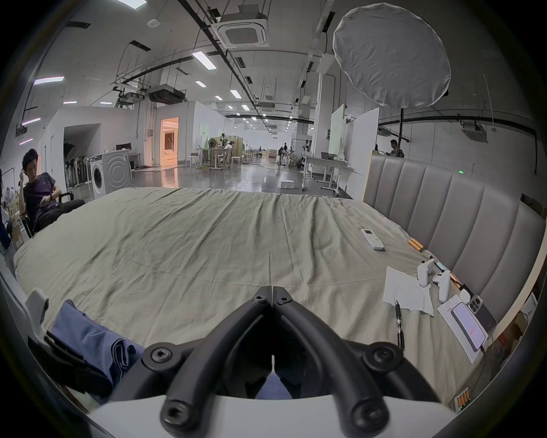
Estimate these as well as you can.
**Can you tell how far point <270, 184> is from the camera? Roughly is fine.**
About 3.7 m

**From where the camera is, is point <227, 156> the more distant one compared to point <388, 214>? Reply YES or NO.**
YES

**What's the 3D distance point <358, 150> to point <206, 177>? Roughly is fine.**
About 3.8 m

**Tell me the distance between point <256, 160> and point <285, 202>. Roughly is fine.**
About 6.4 m

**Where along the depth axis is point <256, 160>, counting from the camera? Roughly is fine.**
About 6.7 m

